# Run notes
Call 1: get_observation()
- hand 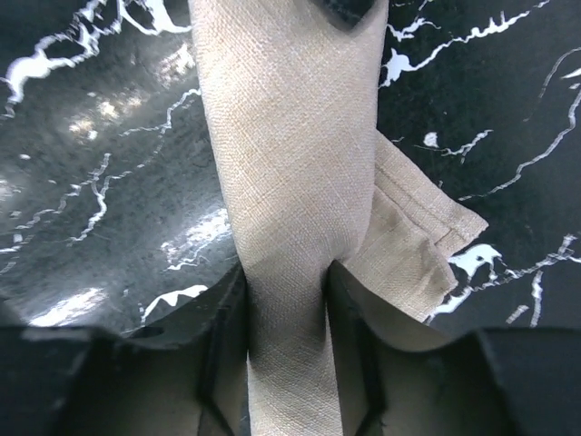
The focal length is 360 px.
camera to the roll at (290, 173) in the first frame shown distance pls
The camera sees the roll at (290, 173) in the first frame shown at a depth of 11.5 centimetres.
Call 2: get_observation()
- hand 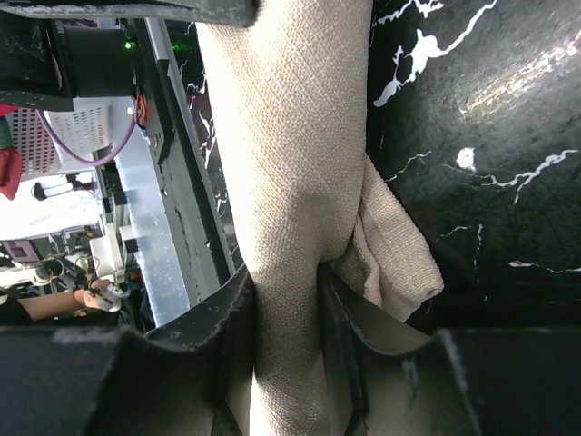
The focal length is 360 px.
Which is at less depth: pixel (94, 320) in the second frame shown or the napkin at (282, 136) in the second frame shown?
In the comparison between pixel (94, 320) in the second frame shown and the napkin at (282, 136) in the second frame shown, the closer to the camera is the napkin at (282, 136) in the second frame shown.
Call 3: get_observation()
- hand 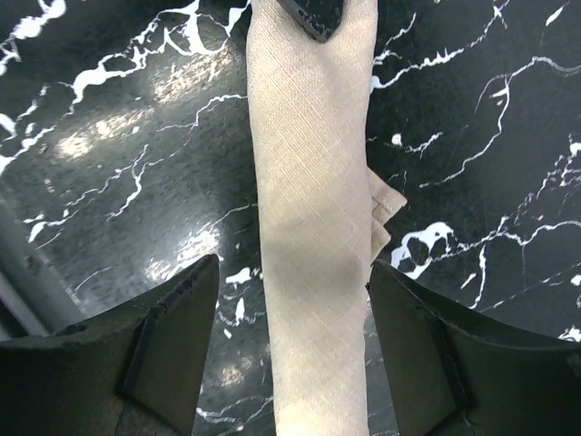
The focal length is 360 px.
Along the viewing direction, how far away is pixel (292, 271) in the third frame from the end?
Pixel (292, 271) in the third frame from the end appears at a camera distance of 12.3 centimetres.
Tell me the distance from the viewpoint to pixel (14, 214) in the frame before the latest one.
The distance between the lens and pixel (14, 214) in the frame before the latest one is 255.0 centimetres.
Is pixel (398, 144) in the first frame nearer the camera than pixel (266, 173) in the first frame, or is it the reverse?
Comparing pixel (398, 144) in the first frame with pixel (266, 173) in the first frame, the nearer to the camera is pixel (266, 173) in the first frame.
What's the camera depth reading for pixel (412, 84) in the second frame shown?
Relative to the camera, pixel (412, 84) in the second frame shown sits at a depth of 9.9 centimetres.
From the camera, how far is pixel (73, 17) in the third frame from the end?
The camera is separated from pixel (73, 17) in the third frame from the end by 12.7 centimetres.
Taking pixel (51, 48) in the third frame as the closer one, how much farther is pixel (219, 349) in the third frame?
The distance from the camera to pixel (219, 349) in the third frame exceeds that to pixel (51, 48) in the third frame by 3.8 centimetres.
